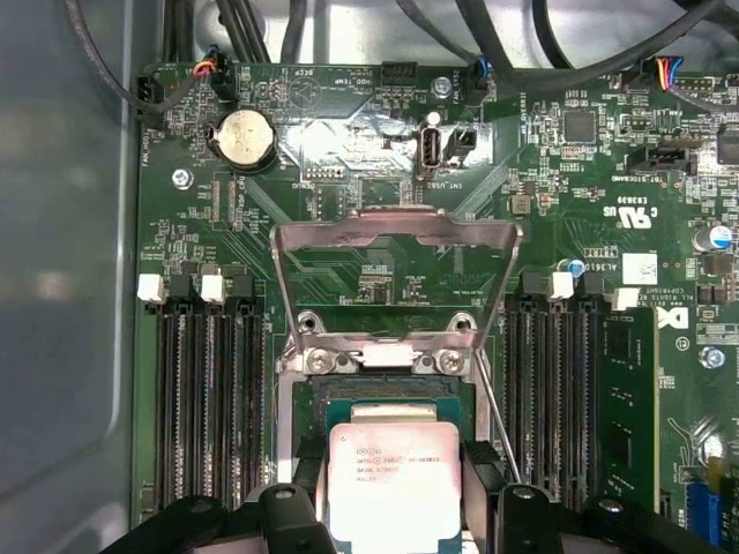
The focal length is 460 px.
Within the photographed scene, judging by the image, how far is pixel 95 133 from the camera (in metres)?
0.146

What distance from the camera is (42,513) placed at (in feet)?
0.404

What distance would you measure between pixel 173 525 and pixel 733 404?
0.629 feet

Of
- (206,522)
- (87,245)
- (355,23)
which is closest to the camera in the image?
(206,522)

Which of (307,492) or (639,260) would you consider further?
(639,260)

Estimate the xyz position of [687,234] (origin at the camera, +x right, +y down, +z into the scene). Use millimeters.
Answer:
(120, -18, 171)

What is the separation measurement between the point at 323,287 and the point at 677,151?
0.135 meters

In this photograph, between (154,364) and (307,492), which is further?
(154,364)

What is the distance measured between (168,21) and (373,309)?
144mm

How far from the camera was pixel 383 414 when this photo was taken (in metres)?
0.148

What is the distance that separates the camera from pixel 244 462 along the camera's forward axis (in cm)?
16.4

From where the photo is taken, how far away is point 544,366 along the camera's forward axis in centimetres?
16.5

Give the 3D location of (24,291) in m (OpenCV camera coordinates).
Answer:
(-0.088, 0.002, 0.116)

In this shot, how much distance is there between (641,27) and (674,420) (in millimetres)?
159

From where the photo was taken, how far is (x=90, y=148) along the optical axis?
0.143 m

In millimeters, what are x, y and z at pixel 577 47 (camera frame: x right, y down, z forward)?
(86, -97, 186)

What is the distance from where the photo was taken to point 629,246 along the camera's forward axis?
0.558 ft

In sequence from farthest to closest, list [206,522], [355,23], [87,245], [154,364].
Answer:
[355,23], [154,364], [87,245], [206,522]

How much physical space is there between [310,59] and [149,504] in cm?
18.1

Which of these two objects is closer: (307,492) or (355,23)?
(307,492)

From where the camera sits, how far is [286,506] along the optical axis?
0.322ft

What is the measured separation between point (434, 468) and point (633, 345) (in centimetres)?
7.4

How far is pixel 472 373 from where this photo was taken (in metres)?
0.166
